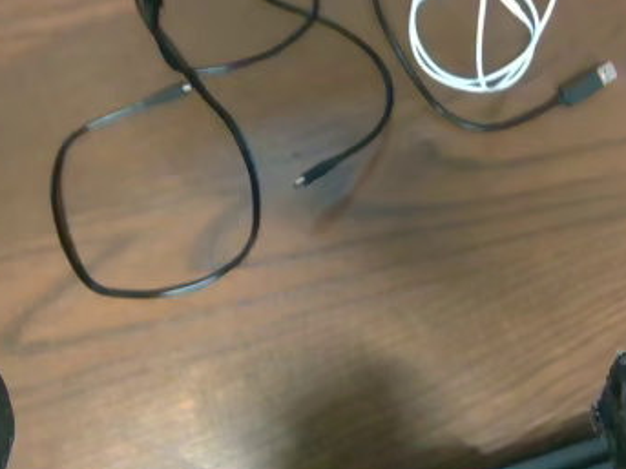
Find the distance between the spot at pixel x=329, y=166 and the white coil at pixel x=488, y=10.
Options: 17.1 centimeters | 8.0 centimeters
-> 17.1 centimeters
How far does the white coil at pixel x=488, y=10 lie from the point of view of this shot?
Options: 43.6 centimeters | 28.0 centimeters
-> 43.6 centimeters
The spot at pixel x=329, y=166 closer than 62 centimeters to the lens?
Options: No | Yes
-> Yes
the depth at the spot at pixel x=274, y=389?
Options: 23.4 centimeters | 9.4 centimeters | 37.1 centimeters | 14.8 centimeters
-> 37.1 centimeters
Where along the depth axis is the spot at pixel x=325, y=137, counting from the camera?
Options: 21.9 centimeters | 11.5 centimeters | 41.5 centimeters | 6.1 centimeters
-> 41.5 centimeters
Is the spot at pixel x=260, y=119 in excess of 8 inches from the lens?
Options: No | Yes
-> Yes
